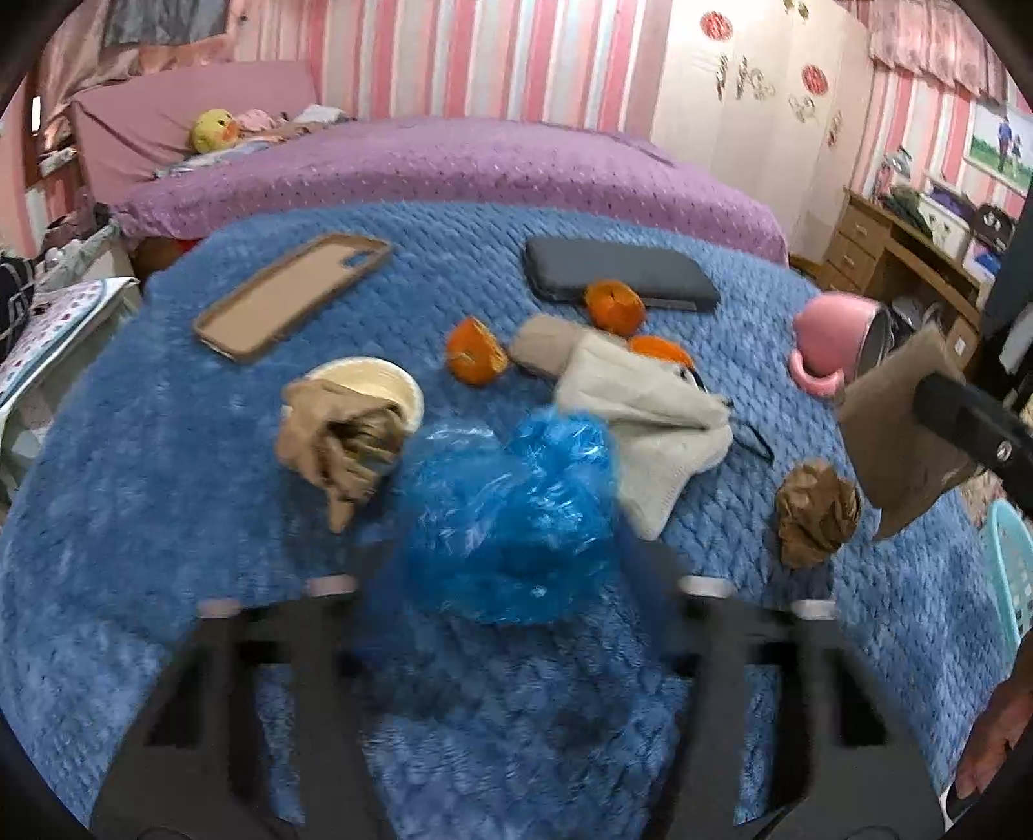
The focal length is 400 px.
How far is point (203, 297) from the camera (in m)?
0.223
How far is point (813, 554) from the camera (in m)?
0.126
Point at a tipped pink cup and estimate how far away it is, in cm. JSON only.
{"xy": [833, 342], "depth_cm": 21.8}
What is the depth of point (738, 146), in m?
1.700
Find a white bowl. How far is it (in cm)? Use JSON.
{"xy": [381, 382], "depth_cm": 17.1}
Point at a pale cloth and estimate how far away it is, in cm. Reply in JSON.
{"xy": [638, 413], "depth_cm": 16.0}
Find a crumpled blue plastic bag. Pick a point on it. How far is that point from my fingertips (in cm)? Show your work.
Where the fingertips would meet: pixel (515, 515), depth ≈ 13.1 cm
Crumpled blue plastic bag: pixel (509, 510), depth ≈ 10.1 cm
Ahead = object depth - fingertip depth = 10.1 - 13.1 = -3.0 cm
Right of the fingertips ≈ -0.1 cm
Down from the fingertips ≈ -0.9 cm
Distance = √(ahead² + right² + down²) = √((-3.0)² + (-0.1)² + (-0.9)²) = 3.1 cm
